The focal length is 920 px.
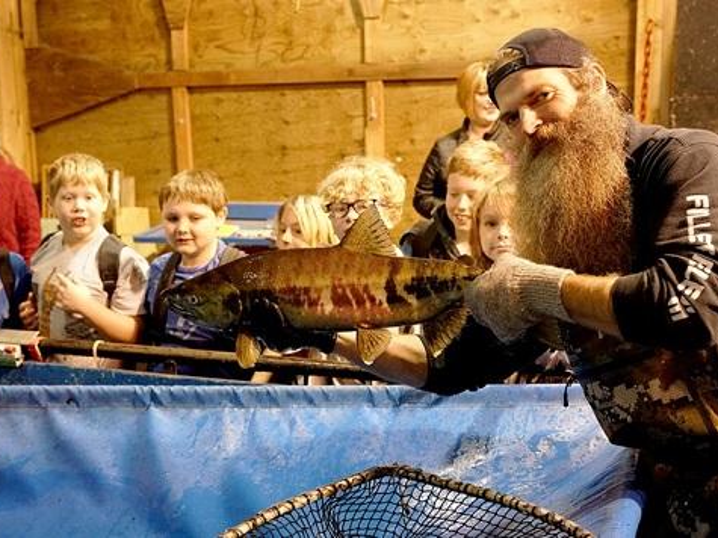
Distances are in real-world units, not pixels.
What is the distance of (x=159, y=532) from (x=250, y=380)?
36.5 inches

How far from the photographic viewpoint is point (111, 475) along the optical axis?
226 cm

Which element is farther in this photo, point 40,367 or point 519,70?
point 40,367

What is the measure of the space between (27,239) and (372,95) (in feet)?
9.65

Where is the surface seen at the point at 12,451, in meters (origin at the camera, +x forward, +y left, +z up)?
(2.28, 0.87, -0.46)

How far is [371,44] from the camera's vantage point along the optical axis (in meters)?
6.77

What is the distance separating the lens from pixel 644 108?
6.39m

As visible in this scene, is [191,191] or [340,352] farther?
[191,191]

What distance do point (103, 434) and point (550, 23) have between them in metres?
5.11

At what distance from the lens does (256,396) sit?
2.39 m

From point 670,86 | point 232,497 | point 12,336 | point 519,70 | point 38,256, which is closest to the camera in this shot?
point 519,70

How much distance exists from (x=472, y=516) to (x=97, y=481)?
95 cm

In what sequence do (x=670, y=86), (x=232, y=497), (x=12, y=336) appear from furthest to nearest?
(x=670, y=86), (x=12, y=336), (x=232, y=497)

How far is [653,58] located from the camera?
6342 millimetres

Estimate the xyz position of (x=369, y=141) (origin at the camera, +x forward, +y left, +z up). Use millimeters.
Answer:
(6841, -78, 949)

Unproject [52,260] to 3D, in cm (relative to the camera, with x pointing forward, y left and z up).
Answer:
(344, 116, 3)

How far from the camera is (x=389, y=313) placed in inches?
61.9

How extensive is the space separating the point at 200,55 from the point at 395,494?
18.5ft

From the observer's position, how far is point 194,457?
7.50 ft

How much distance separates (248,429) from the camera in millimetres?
2346

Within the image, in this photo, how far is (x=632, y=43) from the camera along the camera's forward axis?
21.0 feet

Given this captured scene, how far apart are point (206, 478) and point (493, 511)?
743mm
